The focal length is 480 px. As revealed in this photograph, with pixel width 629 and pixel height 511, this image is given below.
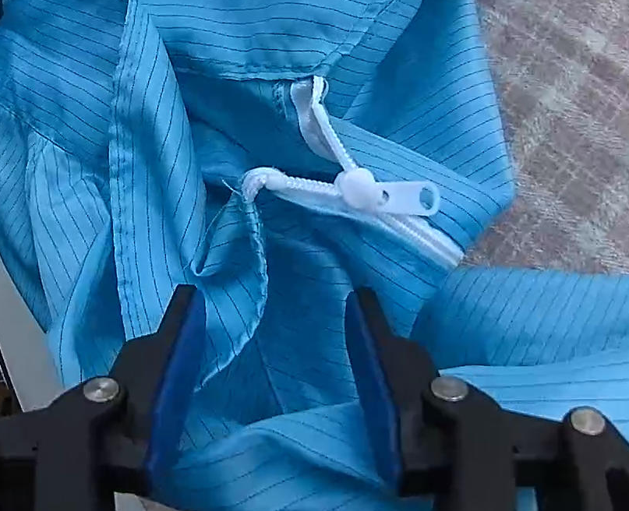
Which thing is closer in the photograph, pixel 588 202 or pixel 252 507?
pixel 252 507

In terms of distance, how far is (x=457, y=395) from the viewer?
7.6 cm

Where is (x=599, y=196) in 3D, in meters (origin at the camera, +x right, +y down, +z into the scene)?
(0.121, -0.020, 0.176)

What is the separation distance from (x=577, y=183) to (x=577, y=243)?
0.03 m

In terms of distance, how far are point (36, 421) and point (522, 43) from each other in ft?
0.77

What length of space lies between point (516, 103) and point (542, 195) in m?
0.04

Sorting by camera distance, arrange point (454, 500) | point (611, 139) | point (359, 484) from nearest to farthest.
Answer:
point (454, 500)
point (359, 484)
point (611, 139)

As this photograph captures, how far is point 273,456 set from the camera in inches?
3.62

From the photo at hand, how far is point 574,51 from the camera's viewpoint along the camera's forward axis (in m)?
0.18

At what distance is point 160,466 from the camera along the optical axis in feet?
0.24

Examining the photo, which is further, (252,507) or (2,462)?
(252,507)

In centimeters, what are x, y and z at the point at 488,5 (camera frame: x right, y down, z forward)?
(9.1, -12.1, 20.6)

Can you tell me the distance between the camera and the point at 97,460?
6.2cm

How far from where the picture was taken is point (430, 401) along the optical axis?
7.6 centimetres

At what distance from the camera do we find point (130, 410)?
0.245 ft

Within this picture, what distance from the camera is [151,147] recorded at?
14.0 centimetres

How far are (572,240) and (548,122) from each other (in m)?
0.05

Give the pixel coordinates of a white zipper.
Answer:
(390, 200)
